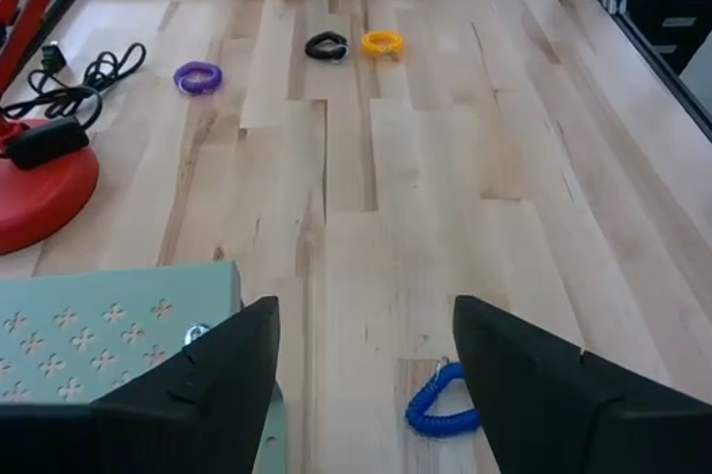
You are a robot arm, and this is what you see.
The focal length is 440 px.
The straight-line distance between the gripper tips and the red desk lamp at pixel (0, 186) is 37.9 cm.
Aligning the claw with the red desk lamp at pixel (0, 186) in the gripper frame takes 28.3 cm to the left and 2.8 cm down.
